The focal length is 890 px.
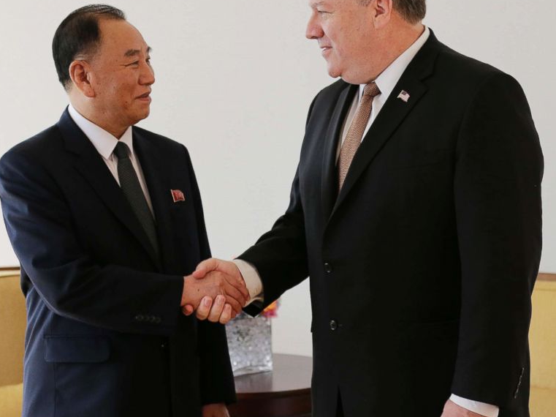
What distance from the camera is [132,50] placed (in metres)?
2.20

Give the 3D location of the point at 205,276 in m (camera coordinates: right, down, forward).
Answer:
(-0.18, 0.16, 2.17)

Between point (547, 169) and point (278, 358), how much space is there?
3.98ft

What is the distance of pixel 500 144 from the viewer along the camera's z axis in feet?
5.70

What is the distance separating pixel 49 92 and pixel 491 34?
87.6 inches

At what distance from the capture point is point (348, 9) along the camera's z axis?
6.58 ft

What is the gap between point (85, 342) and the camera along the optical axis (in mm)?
2009

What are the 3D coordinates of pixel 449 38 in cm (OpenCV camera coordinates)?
(65, -65, 336)

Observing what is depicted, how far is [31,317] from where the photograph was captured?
6.90 ft

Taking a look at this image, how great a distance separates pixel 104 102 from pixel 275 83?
1.79 metres

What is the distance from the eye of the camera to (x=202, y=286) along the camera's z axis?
2.11 m

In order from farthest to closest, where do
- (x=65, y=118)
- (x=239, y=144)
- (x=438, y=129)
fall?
(x=239, y=144) > (x=65, y=118) > (x=438, y=129)

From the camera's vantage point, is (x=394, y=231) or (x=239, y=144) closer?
(x=394, y=231)

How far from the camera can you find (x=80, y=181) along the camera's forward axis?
205 centimetres

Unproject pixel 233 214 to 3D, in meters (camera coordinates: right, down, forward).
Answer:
(-0.20, 0.03, 4.04)

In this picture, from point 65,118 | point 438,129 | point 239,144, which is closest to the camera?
point 438,129

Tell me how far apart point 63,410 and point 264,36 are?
229 cm

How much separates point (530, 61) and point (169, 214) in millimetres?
1637

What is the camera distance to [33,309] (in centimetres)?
210

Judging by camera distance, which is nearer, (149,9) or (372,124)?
(372,124)

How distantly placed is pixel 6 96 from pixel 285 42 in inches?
60.3

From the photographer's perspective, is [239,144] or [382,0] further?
[239,144]

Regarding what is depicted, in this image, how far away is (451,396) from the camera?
1.75 meters
